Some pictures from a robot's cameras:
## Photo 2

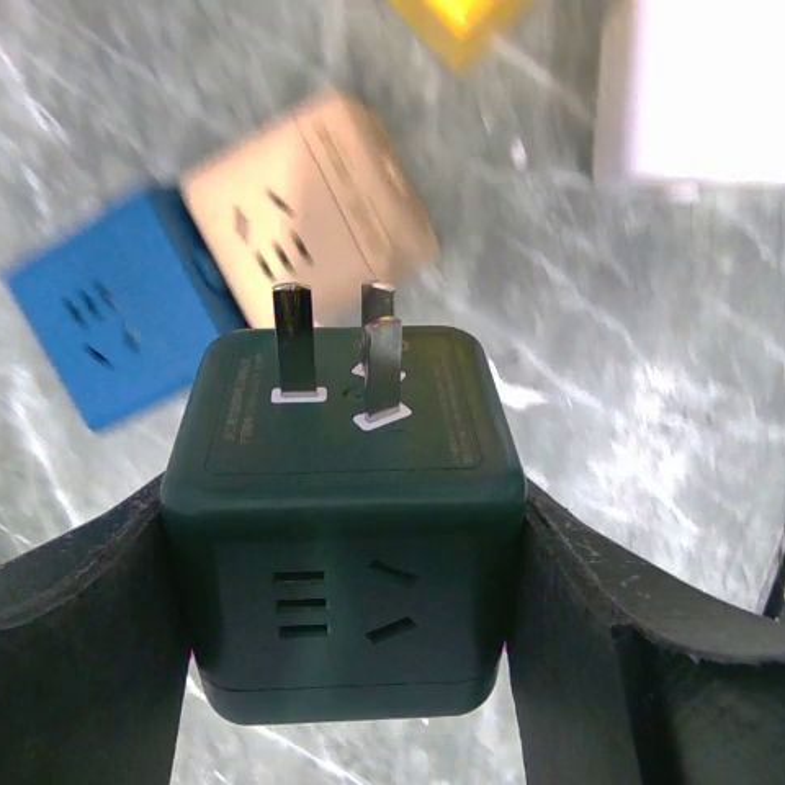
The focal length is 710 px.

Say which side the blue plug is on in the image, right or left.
Left.
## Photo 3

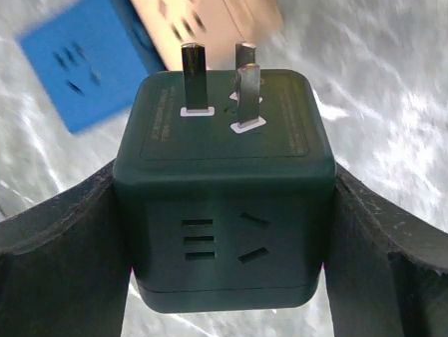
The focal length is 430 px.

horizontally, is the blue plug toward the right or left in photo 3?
Left.
